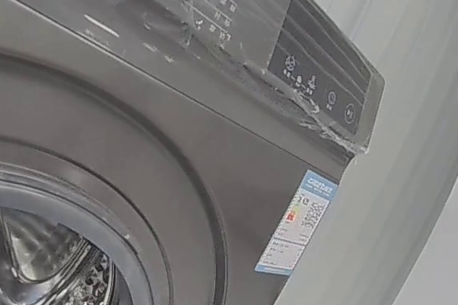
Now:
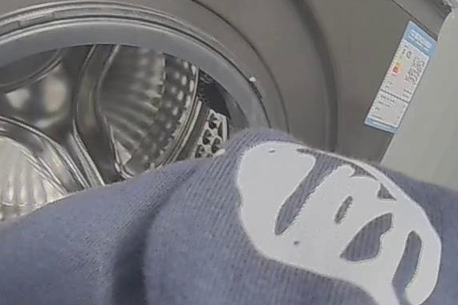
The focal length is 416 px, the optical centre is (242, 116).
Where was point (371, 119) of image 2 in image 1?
[263, 265]
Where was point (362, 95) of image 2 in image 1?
[252, 245]
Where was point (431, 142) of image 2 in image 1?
[351, 250]
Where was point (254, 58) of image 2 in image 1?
[131, 214]
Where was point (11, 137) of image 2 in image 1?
out of view
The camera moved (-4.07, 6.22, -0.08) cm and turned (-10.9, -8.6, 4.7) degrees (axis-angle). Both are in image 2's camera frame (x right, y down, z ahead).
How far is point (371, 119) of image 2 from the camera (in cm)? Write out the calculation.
In image 1: (263, 265)
Lens distortion: too large to triangulate
Depth ~ 40.7 cm
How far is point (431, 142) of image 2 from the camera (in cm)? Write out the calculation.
In image 1: (351, 250)
Lens distortion: too large to triangulate
Depth ~ 171.0 cm
